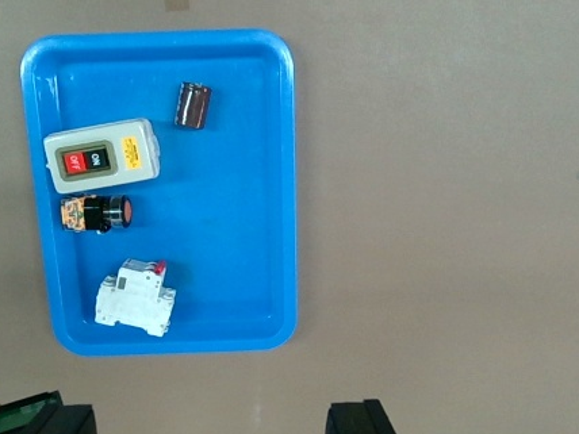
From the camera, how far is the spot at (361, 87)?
Depth: 54.9 centimeters.
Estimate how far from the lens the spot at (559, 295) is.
Roughly 62.2 centimeters from the viewpoint.
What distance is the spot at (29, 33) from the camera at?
Its depth is about 50.3 centimeters.
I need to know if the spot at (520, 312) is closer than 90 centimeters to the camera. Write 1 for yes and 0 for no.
1
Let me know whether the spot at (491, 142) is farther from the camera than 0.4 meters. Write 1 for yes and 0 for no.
1
